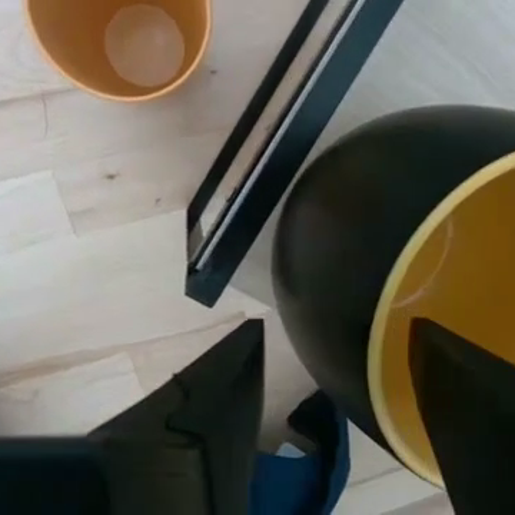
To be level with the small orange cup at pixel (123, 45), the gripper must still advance 222 mm.
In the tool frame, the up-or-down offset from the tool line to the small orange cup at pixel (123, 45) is 85 mm up.
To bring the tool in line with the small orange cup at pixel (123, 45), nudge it left.
